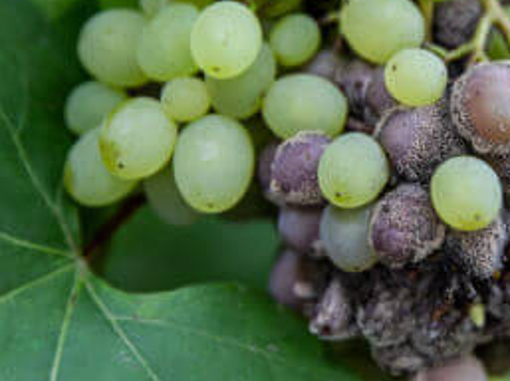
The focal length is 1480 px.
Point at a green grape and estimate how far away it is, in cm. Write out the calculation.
Location: (213, 163)
Opposite edges: (209, 213), (219, 116)
Size in the image = sqrt((219 - 209)^2 + (213 - 116)^2) = 98 px
Actual size ≈ 1.7 cm
Depth = focal length * actual size / size in the image = 1480 * 1.7 / 98 = 25.7 cm
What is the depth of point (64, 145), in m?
0.280
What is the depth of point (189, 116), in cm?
26.6
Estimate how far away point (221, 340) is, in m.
0.266
